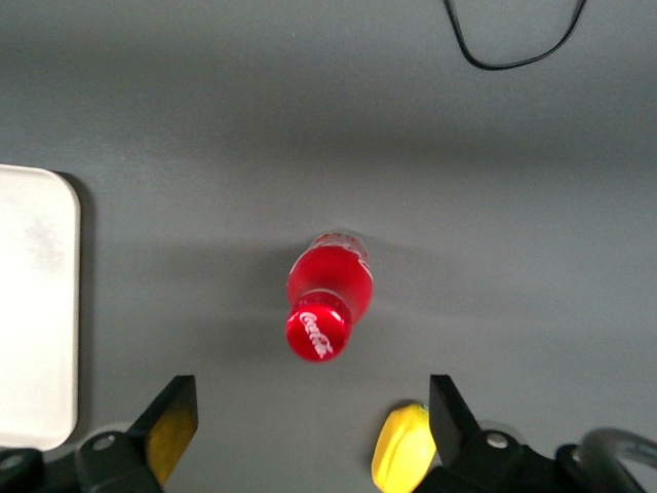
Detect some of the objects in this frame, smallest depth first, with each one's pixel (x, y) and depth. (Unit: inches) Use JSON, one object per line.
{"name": "red bottle", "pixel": [349, 323], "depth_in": 6.5}
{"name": "yellow pepper", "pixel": [406, 448], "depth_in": 12.5}
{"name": "white tray", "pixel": [40, 212], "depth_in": 13.7}

